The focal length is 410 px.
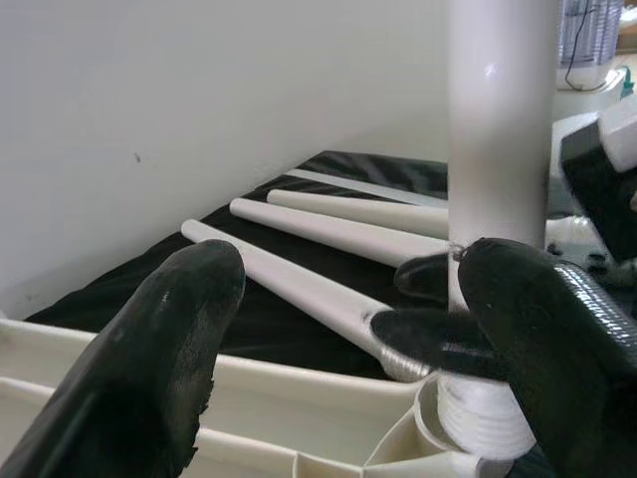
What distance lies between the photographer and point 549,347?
0.224ft

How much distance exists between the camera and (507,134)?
0.494 feet

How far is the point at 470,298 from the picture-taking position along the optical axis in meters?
0.097

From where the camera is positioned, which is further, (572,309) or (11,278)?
(11,278)

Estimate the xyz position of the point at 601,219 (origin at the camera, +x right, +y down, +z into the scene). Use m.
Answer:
(0.105, -0.007, 0.148)

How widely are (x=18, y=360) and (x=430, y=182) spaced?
1.648ft

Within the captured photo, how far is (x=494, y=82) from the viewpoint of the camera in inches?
5.75

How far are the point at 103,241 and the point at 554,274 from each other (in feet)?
1.873

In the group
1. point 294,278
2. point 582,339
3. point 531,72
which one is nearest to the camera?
point 582,339

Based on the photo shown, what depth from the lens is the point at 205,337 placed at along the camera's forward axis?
7.5cm

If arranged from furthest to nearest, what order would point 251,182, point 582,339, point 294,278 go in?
point 251,182, point 294,278, point 582,339

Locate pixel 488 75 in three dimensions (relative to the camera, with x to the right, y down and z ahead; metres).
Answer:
(0.061, -0.060, 0.146)

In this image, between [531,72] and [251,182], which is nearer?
[531,72]

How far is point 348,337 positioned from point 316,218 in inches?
7.95

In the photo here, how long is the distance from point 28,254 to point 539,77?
0.546 m

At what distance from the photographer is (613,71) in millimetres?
1000

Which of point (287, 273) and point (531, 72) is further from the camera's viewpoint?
point (287, 273)

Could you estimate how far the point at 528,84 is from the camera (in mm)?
144

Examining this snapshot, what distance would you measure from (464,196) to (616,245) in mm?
58

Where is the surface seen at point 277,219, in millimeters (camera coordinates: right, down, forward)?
(-58, -23, 528)

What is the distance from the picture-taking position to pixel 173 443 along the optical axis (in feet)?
0.210

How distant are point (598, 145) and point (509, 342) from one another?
0.101 m

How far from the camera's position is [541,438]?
2.78 inches
